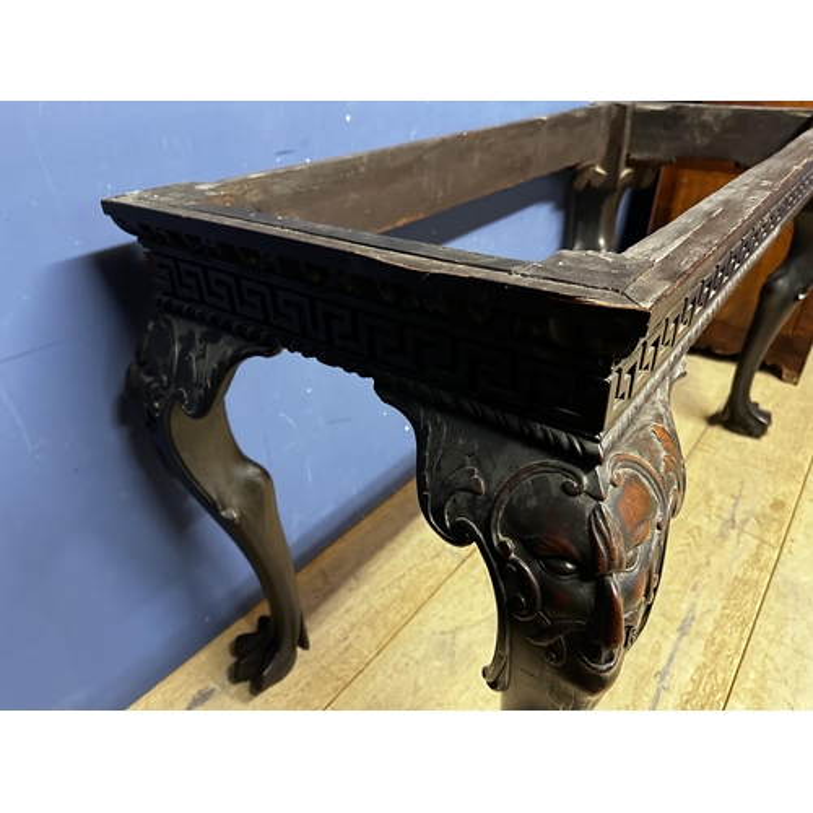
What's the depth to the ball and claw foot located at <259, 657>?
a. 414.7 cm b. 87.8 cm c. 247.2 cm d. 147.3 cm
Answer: d. 147.3 cm
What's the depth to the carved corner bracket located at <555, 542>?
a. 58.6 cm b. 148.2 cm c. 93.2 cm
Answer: c. 93.2 cm
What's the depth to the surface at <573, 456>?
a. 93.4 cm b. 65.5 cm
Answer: a. 93.4 cm
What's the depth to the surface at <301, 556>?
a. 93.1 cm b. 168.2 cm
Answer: b. 168.2 cm
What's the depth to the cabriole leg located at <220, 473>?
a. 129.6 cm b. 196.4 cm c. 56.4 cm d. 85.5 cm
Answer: a. 129.6 cm
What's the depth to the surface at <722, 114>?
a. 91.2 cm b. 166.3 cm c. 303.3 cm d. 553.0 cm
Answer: b. 166.3 cm
